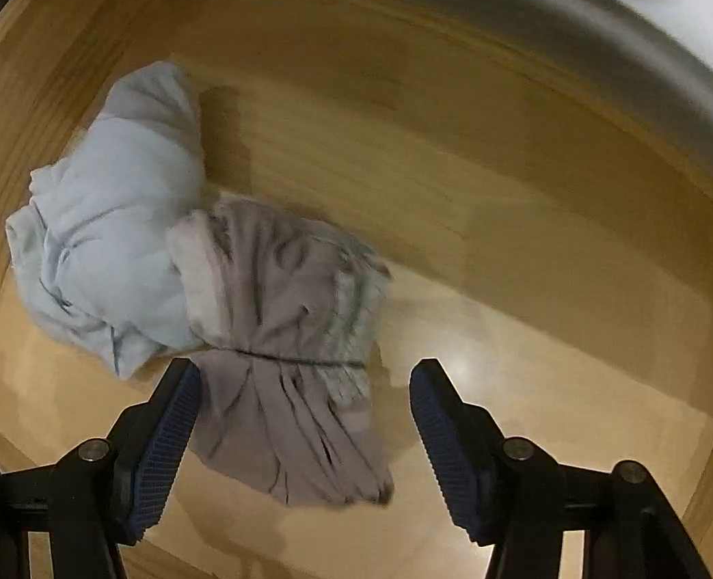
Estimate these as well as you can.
The grey-beige underwear seen at (292, 340) appears at a camera distance of 0.139 meters.
Along the camera's viewing axis, the surface at (617, 221) is 0.186 meters out.
Of the crumpled light blue underwear seen at (115, 231) and the surface at (489, 370), the one in front from the camera's view is the crumpled light blue underwear seen at (115, 231).
From where the picture was taken, the surface at (327, 121) is about 0.182 meters away.
Seen from the camera, the surface at (502, 197) lies at a depth of 0.183 meters.
As far as I can tell, the surface at (88, 69) is 0.168 meters from the camera.
